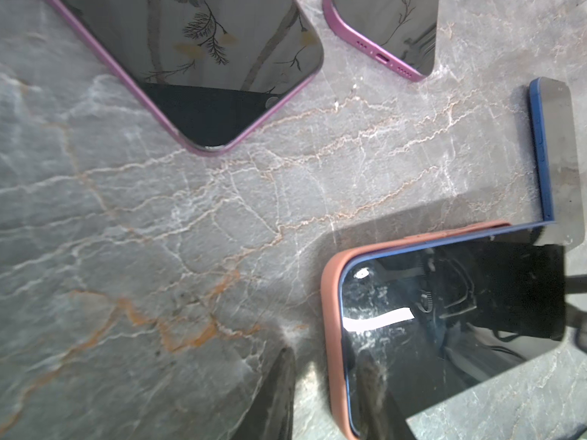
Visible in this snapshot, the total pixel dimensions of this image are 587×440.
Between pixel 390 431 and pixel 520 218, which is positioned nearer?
pixel 390 431

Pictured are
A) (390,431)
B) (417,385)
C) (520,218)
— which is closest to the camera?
(390,431)

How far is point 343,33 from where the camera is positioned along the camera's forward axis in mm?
117

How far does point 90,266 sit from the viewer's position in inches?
3.15

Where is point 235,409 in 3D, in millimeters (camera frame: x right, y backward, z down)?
(-20, -92, 62)

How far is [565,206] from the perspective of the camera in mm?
200

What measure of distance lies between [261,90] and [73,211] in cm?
6.8

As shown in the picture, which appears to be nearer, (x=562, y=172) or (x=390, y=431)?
(x=390, y=431)

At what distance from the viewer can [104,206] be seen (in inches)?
3.22

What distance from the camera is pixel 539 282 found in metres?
0.123

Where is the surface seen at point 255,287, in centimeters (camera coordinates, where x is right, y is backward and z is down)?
(-1.3, -9.8, 2.3)

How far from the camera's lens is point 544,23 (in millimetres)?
223

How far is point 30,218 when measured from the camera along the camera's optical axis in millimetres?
76

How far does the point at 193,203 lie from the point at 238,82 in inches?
1.68

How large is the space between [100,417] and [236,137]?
0.285ft

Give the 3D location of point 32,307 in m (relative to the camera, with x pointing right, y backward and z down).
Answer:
(-0.067, -0.075, 0.021)

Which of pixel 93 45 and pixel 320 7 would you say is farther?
pixel 320 7

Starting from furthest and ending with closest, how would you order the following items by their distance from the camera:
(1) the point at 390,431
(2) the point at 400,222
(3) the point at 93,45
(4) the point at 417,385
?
(2) the point at 400,222, (4) the point at 417,385, (3) the point at 93,45, (1) the point at 390,431

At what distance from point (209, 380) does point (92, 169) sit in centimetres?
7.2

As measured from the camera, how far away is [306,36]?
0.338 ft

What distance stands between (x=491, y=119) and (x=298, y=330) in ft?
0.644

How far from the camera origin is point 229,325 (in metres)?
0.093

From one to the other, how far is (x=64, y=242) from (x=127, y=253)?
0.047ft
